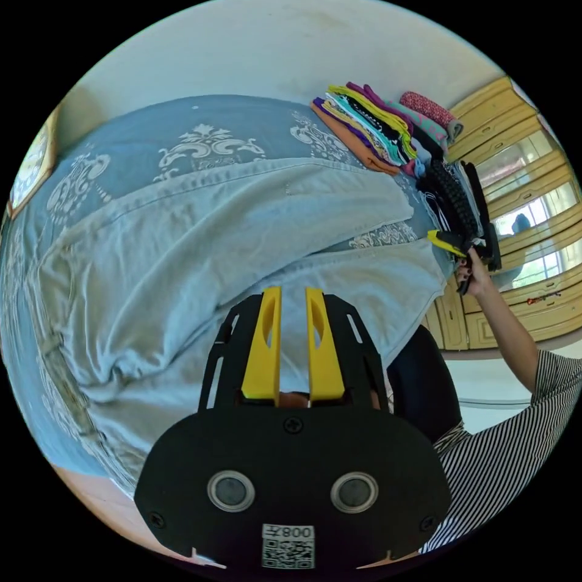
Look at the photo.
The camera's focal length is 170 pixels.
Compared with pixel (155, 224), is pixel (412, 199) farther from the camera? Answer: Yes.
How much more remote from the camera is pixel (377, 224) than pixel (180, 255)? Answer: Just about 9.2 in.
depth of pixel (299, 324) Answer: 12.1 in, roughly.
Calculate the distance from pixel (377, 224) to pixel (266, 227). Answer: The distance is about 14.6 in.
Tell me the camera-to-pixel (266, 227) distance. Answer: Maybe 12.9 in.
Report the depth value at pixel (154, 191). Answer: It's 9.7 in away.
